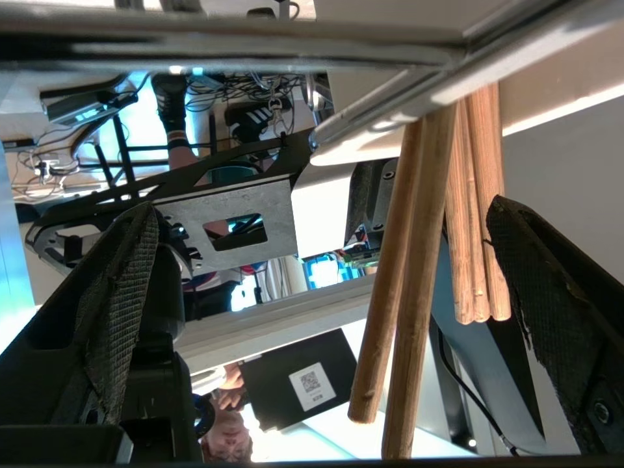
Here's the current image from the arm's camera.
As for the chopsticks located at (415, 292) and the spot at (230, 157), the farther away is the spot at (230, 157).
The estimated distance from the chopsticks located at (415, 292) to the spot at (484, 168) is 2.7 in.
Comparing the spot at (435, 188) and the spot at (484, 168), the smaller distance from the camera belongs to the spot at (435, 188).
